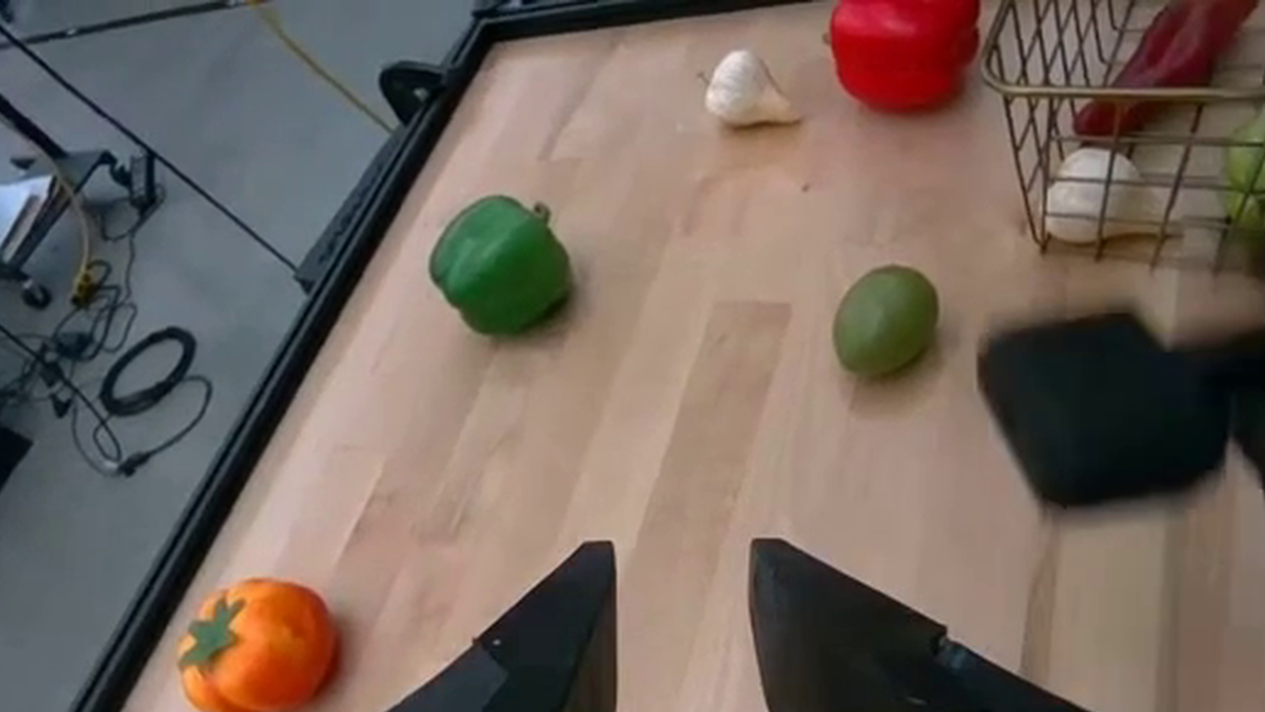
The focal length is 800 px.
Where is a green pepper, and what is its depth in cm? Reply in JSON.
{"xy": [502, 258], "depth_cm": 48.5}
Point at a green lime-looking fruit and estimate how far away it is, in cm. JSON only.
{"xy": [886, 314], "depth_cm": 39.5}
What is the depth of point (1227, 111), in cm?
42.6
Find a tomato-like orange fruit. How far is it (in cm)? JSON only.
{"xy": [258, 649], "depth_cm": 41.2}
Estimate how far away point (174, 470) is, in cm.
194.1
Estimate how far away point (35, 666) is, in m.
1.789
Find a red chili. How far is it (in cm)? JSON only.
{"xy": [1170, 37], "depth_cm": 43.1}
